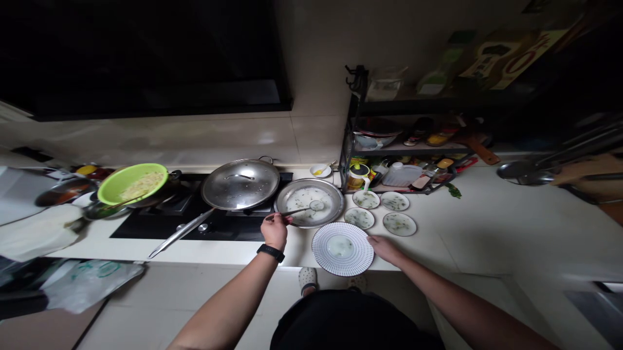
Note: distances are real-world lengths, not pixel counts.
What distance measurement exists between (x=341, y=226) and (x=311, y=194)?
236 millimetres

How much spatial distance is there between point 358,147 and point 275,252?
1.545 ft

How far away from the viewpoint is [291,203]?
27.82 inches

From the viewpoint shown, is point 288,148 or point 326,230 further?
point 288,148

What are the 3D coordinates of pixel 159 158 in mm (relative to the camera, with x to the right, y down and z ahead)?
(-933, -141, 928)

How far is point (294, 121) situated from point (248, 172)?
24.11 inches

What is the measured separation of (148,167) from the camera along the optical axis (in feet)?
2.325

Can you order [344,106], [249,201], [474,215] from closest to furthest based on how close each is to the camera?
[344,106] → [249,201] → [474,215]

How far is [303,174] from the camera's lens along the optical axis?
814mm

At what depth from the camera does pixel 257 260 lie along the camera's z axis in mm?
357

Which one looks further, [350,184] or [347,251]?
[350,184]

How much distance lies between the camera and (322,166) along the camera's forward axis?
0.804m

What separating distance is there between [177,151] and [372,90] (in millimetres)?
1183

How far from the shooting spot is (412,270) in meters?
0.366

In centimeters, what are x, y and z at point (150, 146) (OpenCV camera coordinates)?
(-104.0, -24.5, 97.6)

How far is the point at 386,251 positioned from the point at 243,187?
55.9 centimetres

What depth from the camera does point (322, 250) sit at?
534mm

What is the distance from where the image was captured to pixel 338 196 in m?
0.653

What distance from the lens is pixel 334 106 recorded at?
1.645ft

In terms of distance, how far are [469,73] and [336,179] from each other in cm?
61.2

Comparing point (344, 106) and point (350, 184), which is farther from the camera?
point (350, 184)

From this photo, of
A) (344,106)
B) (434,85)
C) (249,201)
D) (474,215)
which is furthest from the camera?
(474,215)

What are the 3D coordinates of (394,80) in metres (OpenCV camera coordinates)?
(0.196, -0.290, 0.345)
